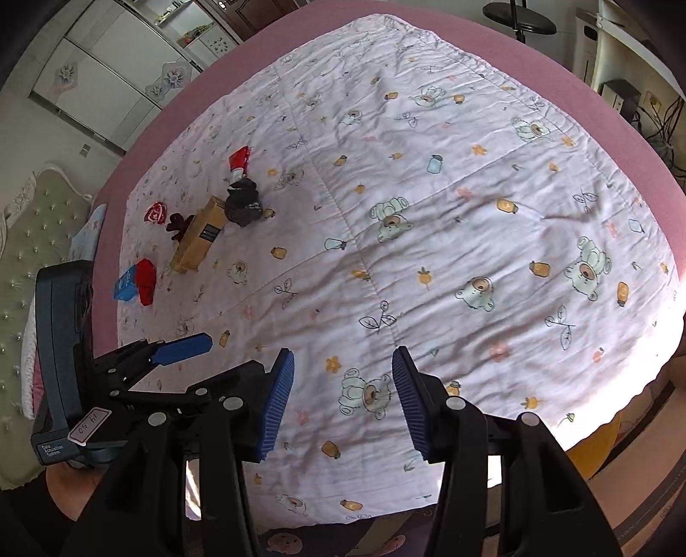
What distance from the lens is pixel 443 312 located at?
232 millimetres

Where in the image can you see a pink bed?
(274, 56)

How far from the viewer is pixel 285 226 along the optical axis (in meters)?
0.339

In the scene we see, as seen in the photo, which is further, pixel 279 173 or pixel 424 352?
pixel 279 173

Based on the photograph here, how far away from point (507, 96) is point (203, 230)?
0.505m

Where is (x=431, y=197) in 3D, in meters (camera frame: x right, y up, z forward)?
(0.099, 0.099, 0.264)

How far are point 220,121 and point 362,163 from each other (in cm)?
50.0

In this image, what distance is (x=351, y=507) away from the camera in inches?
8.14

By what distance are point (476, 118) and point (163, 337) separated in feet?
2.022

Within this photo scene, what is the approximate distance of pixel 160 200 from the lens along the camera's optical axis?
562mm

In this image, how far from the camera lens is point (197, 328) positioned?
1.214ft

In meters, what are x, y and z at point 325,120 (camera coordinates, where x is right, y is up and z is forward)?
(-0.026, 0.273, 0.367)

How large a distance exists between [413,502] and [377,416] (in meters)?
0.109

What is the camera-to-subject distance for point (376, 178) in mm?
298

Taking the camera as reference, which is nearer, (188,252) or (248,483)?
(248,483)

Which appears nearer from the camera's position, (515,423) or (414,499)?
(515,423)

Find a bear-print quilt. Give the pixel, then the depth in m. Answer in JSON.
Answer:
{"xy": [428, 239], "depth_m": 0.253}

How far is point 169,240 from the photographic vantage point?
0.482m

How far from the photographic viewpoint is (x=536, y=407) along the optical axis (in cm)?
16.5
